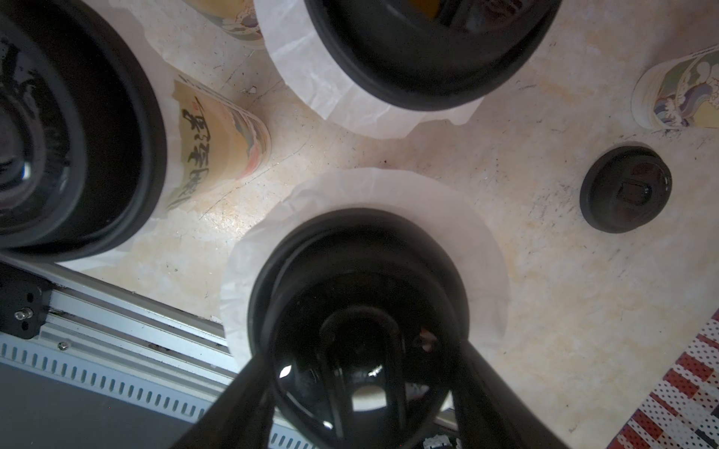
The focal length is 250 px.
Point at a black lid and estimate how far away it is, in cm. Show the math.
Pixel: (625, 192)
Edges: (599, 159), (648, 221)
Size in the image = √((648 - 599)² + (221 - 159)²) = 79 px
True size ≈ 8.6 cm
Depth = focal length × true size / size in the image = 250 × 8.6 / 79 = 27.2 cm
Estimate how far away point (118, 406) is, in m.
0.32
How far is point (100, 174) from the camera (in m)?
0.08
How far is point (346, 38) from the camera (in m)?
0.08
